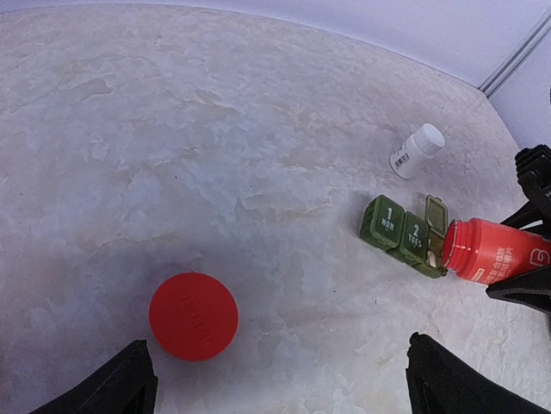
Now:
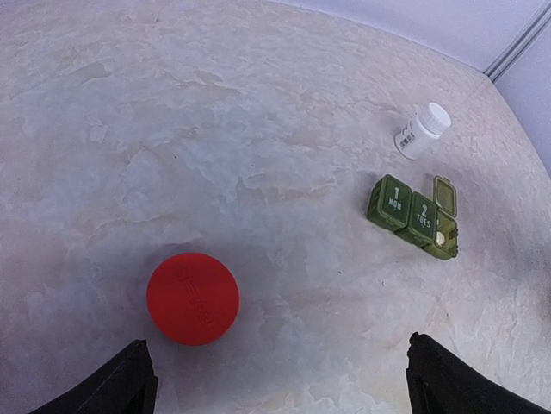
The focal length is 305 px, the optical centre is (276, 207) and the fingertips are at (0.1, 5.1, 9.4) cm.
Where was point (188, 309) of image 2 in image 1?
[189, 327]
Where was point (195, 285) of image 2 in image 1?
[195, 304]
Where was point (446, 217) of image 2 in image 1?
[437, 236]
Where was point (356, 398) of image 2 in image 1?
[349, 412]
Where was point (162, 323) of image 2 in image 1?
[163, 340]
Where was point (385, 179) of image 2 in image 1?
[378, 200]
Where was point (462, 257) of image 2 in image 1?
[453, 275]
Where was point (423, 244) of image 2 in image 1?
[414, 263]
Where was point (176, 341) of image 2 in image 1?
[177, 357]
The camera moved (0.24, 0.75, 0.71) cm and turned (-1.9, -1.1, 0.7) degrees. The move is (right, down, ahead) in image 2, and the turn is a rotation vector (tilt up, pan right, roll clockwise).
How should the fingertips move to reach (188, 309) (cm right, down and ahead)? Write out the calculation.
Same point in image 1: (189, 327)
Lens distortion: too large to triangulate
Estimated depth ≈ 15.1 cm
Right of the camera ≈ -4.7 cm
Down from the camera ≈ 5.4 cm
From the fingertips = (right, down, depth) - fingertips = (-4.7, 5.4, 15.1) - (0.1, 5.1, 9.4) = (-4.8, 0.3, 5.7) cm
Is that point where the fingertips would close? no
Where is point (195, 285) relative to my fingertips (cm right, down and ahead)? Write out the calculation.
Same point in image 1: (195, 304)
Lens distortion: small
With the camera's turn undone = (195, 304) rotated by (1.9, 1.1, -0.7) degrees = (203, 293)
Parallax in x = 203 - 195 = 8 px, too small to triangulate
Estimated depth ≈ 15.8 cm
Right of the camera ≈ -4.4 cm
Down from the camera ≈ 4.2 cm
From the fingertips = (right, down, depth) - fingertips = (-4.4, 4.2, 15.8) - (0.1, 5.1, 9.4) = (-4.5, -0.9, 6.4) cm
Is that point where the fingertips would close? no
